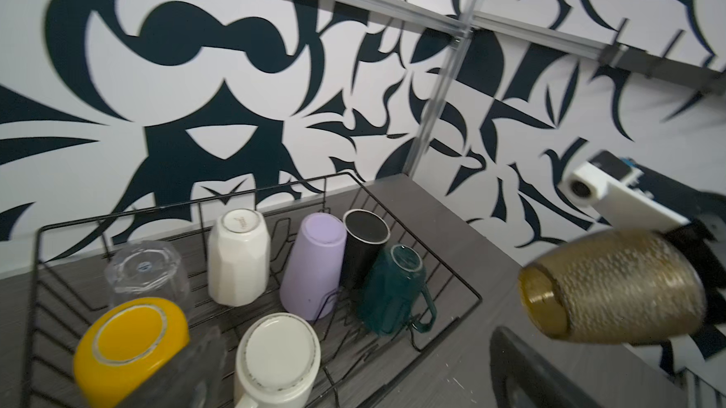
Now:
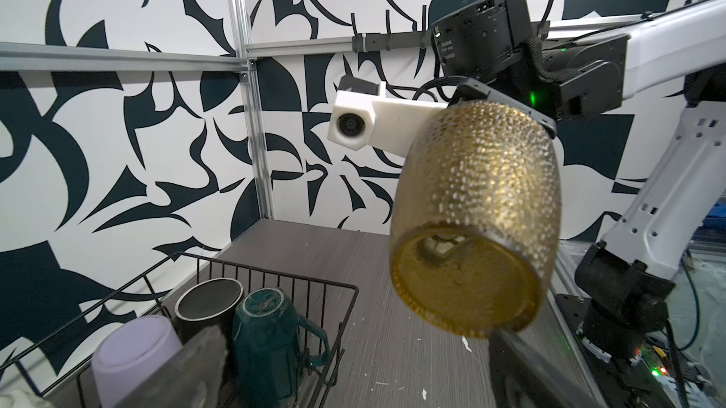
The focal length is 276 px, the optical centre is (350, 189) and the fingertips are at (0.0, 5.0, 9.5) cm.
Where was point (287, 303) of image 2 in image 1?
[422, 271]
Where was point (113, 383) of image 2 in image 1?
[306, 249]
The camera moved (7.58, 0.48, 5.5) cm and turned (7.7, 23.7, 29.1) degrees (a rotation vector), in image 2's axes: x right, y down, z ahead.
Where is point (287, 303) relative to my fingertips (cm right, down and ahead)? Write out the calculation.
Match in image 1: (422, 271)
Lens distortion: small
Without the rotation = (422, 271) rotated by (-7.7, -23.7, -29.1) degrees = (351, 289)
Parallax in x = 351 - 287 = 64 px
Pixels from centre = 351 - 350 = 1 px
Depth = (focal length * move right - pixels from centre * move ahead) / parallax = (276 * 7.58 - 1 * 5.5) / 64 = (2092.08 - 5.5) / 64 = 2086.58 / 64 = 32.6 cm
Right of the camera ≈ -7.5 cm
Down from the camera ≈ 12.6 cm
From the fingertips = (right, down, depth) - fingertips = (-7.5, 12.6, 32.6) - (0.0, 5.0, 9.5) = (-7.5, 7.6, 23.1) cm
Is that point where the fingertips would close? no
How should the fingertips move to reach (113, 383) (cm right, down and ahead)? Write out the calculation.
Match in image 1: (306, 249)
Lens distortion: small
Without the rotation = (306, 249) rotated by (-7.7, -23.7, -29.1) degrees = (228, 349)
Parallax in x = 228 - 113 = 115 px
Pixels from centre = 228 - 350 = -122 px
Depth = (focal length * move right - pixels from centre * move ahead) / parallax = (276 * 7.58 - (-122) * 5.5) / 115 = (2092.08 - (-671)) / 115 = 2763.08 / 115 = 24.0 cm
Right of the camera ≈ -20.8 cm
Down from the camera ≈ 16.0 cm
From the fingertips = (right, down, depth) - fingertips = (-20.8, 16.0, 24.0) - (0.0, 5.0, 9.5) = (-20.8, 11.0, 14.5) cm
Is that point where the fingertips would close? no
